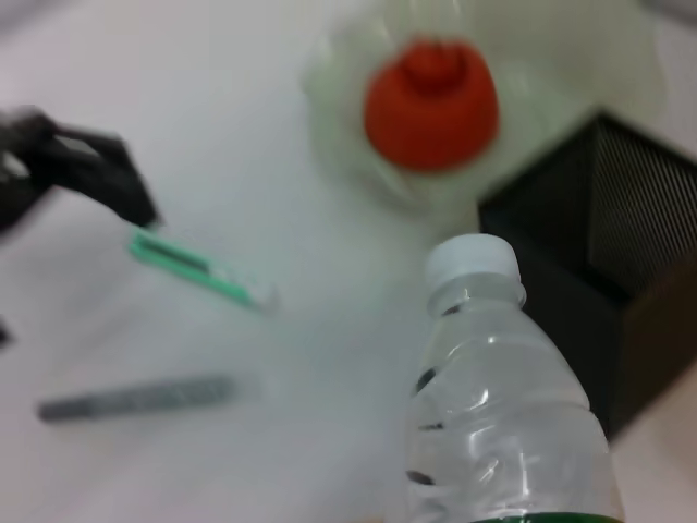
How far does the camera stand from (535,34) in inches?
18.18

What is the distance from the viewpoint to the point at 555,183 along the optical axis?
290mm

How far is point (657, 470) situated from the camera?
29.1cm

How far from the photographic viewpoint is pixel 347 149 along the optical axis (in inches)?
17.59

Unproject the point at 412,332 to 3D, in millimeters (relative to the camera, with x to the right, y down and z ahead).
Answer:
(31, 38, 358)

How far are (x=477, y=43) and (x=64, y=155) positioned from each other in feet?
0.959

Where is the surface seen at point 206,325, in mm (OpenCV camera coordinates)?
(-88, 37, 391)

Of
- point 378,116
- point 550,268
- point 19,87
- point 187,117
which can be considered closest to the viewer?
point 550,268

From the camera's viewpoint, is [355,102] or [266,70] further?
[266,70]

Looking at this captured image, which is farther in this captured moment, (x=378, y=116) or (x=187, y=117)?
(x=187, y=117)

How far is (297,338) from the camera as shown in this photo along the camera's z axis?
0.372 metres

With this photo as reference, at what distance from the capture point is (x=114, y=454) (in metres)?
0.352

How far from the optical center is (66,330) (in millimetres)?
412

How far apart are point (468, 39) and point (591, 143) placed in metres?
0.215

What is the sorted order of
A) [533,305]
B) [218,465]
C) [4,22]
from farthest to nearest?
[4,22]
[218,465]
[533,305]

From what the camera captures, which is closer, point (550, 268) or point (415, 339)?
point (550, 268)

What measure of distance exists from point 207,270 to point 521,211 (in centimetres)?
21.0

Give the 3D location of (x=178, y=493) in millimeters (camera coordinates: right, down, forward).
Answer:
(-88, 115, 331)

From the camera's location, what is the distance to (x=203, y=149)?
0.492 m

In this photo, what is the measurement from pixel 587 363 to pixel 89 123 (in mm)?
442

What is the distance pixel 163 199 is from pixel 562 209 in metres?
0.281

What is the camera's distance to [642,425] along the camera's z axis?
0.304 metres

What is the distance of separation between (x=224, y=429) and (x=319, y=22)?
36.2cm
